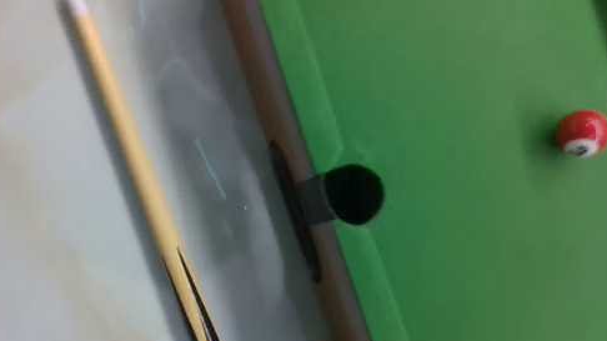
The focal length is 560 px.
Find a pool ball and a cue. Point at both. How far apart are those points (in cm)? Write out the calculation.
Pool ball: at (585, 133), depth ~ 29.3 cm
Cue: at (144, 187), depth ~ 35.1 cm
Offset across the image ~ 23.8 cm
Depth offset = 35.1 - 29.3 = 5.8 cm
Straight-line distance = sqrt(offset across the image**2 + depth offset**2) = sqrt(23.8**2 + 5.8**2) = 24.5 cm
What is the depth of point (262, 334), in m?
0.36
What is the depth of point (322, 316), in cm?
36.5
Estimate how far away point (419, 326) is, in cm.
31.0
